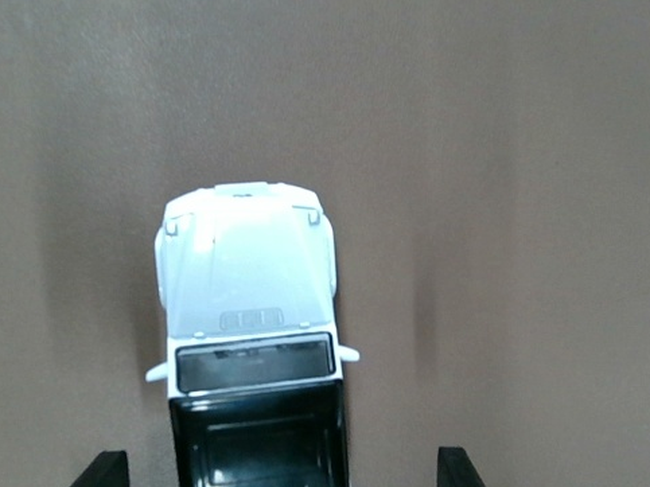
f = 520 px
Q: what depth is the jeep at x=249, y=378 at
A: 13.1 cm
Q: Which direction along the image's vertical axis must the gripper shift to point at the jeep at x=249, y=378?
A: up
Q: In the left-right direction, how far is the jeep at x=249, y=378 from the fingers?
A: 0.7 cm to the left
